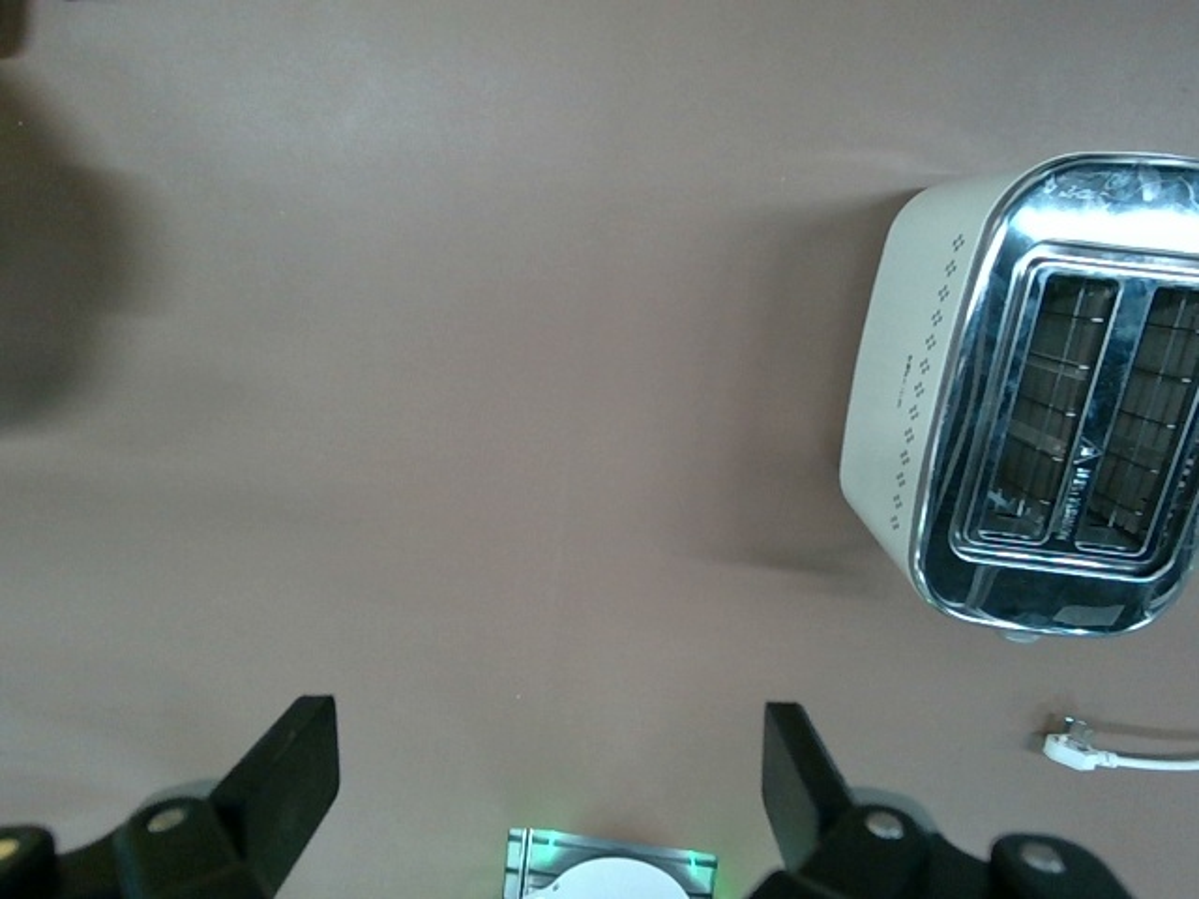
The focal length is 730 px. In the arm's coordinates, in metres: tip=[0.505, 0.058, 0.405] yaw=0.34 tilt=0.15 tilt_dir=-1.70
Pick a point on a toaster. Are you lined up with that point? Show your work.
Toaster: at (1018, 450)
Going straight down, the gripper lands at: (620, 399)
Gap right in the image ≈ 0.228 m
Gap up in the image ≈ -0.003 m
Image right, in the arm's axes = (cos(yaw), sin(yaw)) = (cos(0.34), sin(0.34)) = (0.943, 0.333)
Image up, in the arm's axes = (-sin(yaw), cos(yaw)) = (-0.333, 0.943)
Move = gap right * image right + gap up * image up = 0.228 * (0.943, 0.333) + (-0.003) * (-0.333, 0.943) = (0.216, 0.073) m
Target = tip + move = (0.505, 0.058) + (0.216, 0.073) = (0.721, 0.131) m
Distance to move = sqrt(0.216^2 + 0.073^2) = 0.228 m
Lined up (within 0.02 m)? 0.228 >= 0.02, so no
